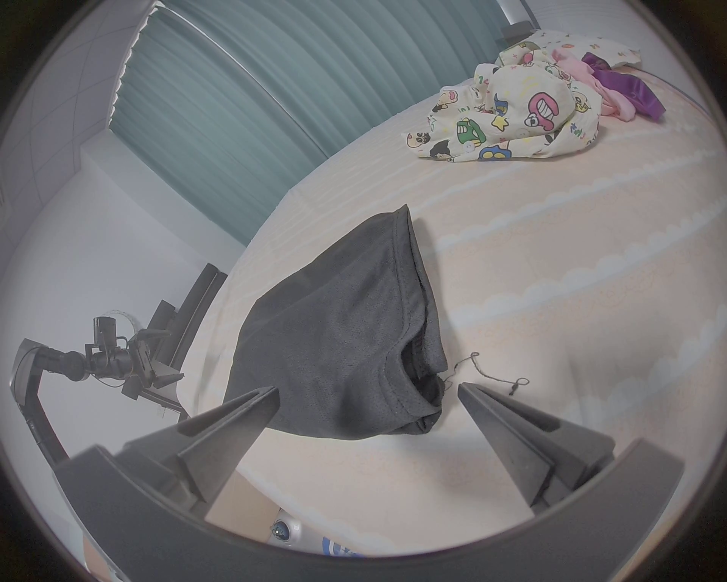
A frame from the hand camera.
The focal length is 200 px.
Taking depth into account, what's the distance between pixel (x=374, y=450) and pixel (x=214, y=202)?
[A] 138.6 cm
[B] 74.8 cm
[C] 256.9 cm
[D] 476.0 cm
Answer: [C] 256.9 cm
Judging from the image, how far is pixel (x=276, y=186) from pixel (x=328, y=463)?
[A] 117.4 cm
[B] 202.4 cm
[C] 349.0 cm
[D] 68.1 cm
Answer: [B] 202.4 cm
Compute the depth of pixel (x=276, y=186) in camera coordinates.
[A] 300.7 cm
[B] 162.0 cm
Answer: [B] 162.0 cm
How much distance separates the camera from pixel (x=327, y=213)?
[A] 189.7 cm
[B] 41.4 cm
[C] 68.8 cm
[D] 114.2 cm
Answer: [B] 41.4 cm
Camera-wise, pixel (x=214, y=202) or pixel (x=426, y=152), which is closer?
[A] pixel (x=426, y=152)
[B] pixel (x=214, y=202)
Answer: [A] pixel (x=426, y=152)
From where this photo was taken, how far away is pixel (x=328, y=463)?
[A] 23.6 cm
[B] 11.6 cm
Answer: [B] 11.6 cm
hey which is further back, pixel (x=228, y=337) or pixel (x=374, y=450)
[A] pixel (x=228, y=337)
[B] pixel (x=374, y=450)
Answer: [A] pixel (x=228, y=337)
